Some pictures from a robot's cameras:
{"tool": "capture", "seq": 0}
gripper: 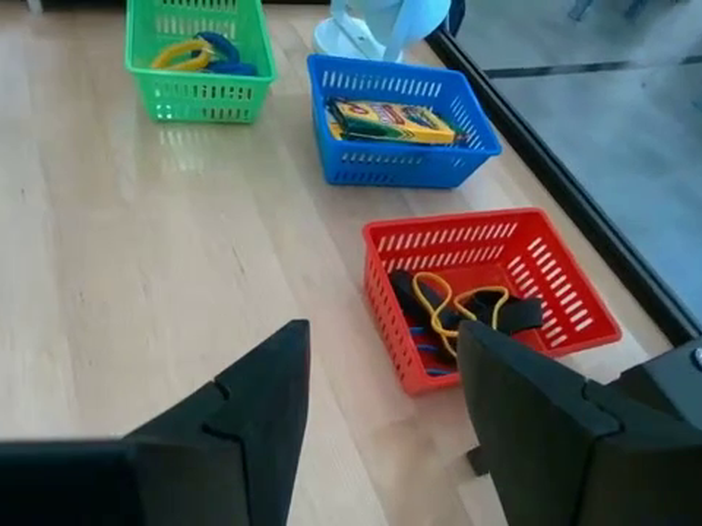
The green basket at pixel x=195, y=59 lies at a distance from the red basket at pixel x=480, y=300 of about 13.0 inches.
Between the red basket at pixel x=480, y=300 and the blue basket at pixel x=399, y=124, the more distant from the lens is the blue basket.
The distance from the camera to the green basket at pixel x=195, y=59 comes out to 17.0 inches.
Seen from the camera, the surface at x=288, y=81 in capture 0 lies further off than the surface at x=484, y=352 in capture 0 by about 15.1 inches.
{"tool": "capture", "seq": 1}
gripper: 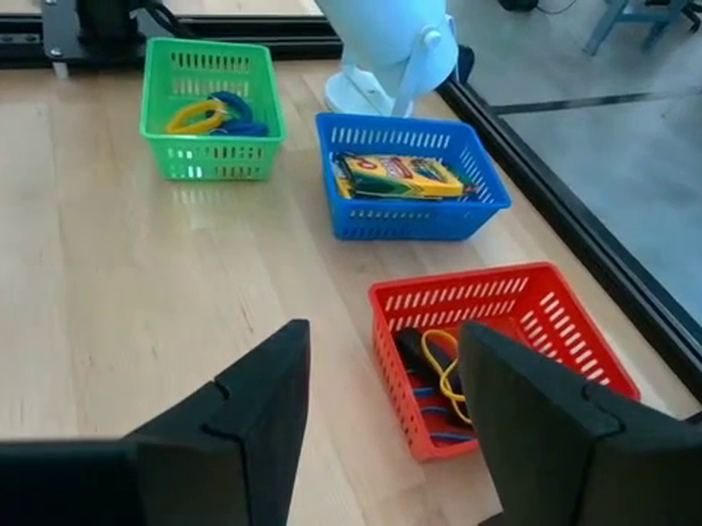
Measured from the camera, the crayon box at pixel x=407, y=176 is 16.5 inches away.
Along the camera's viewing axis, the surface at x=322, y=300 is 14.4 inches out.
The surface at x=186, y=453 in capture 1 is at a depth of 1.6 inches.
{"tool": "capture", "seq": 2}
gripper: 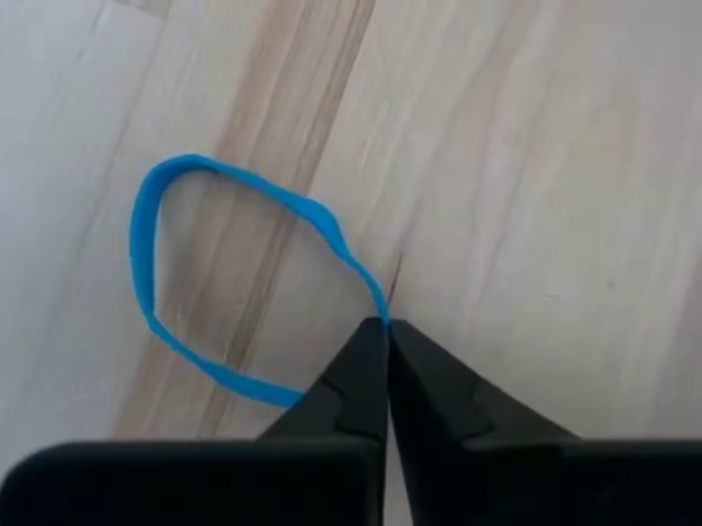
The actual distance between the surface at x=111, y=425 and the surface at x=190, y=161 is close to 2.3 inches.
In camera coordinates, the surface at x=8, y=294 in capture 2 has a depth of 3.9 inches.
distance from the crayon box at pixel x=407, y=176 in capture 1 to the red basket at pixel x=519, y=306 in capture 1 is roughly 5.7 inches
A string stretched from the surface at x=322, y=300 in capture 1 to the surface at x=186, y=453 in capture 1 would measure 12.8 inches.
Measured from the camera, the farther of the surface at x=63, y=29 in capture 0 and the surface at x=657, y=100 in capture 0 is the surface at x=657, y=100 in capture 0.
